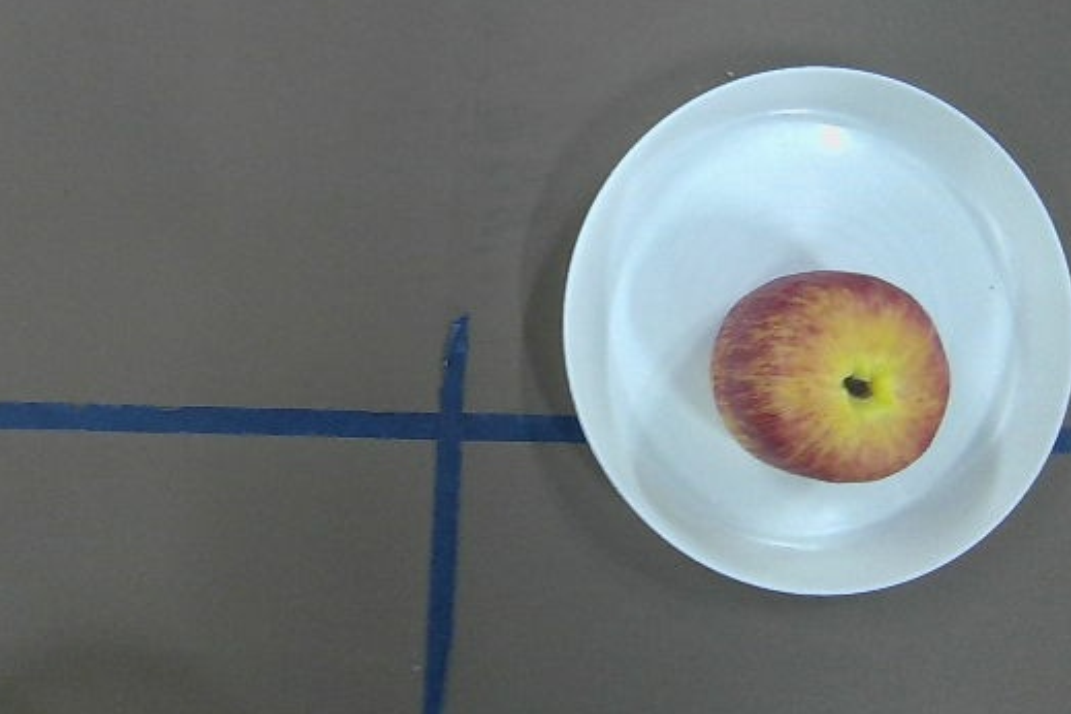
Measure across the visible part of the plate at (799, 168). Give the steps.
Actual size ~ 18.5 cm
Edges: (819, 69), (819, 593)
Apparent size = 593 - 69 = 524 px
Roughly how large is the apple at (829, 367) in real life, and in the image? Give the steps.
Actual size ~ 6.5 cm
Edges: (829, 271), (829, 479)
Apparent size = 479 - 271 = 208 px
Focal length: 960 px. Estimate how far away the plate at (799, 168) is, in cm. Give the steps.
Depth = focal length * actual size / apparent size = 960 * 18.5 / 524 = 33.9 cm
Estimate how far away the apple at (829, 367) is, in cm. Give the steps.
Depth = focal length * actual size / apparent size = 960 * 6.5 / 208 = 30.0 cm
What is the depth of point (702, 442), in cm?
34.2
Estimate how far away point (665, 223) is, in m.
0.35
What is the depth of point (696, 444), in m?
0.34
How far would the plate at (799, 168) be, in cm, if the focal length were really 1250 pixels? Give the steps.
Depth = focal length * actual size / apparent size = 1250 * 18.5 / 524 = 44.1 cm
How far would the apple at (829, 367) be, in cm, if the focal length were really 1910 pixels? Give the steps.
Depth = focal length * actual size / apparent size = 1910 * 6.5 / 208 = 59.7 cm
